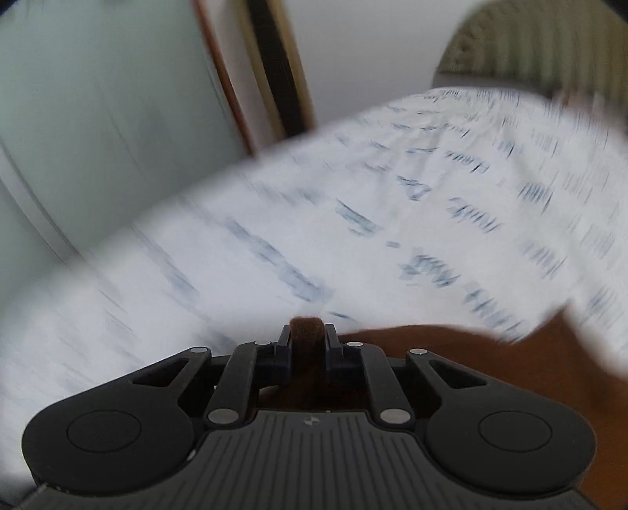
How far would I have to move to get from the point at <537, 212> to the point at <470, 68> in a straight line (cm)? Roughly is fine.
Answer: 74
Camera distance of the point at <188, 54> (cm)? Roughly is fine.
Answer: 70
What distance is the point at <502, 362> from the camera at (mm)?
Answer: 134
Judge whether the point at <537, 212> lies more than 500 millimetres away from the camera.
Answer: No
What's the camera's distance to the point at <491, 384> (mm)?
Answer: 65
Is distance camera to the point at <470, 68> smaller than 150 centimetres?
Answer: Yes
